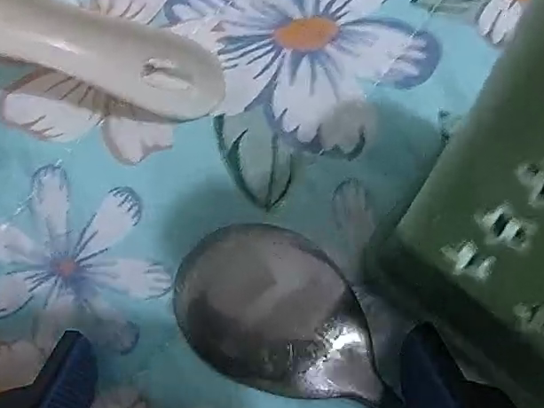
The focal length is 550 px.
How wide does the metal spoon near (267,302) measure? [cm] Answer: Best guess: 4.7 cm.
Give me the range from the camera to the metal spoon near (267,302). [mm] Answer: About 129 mm from the camera.
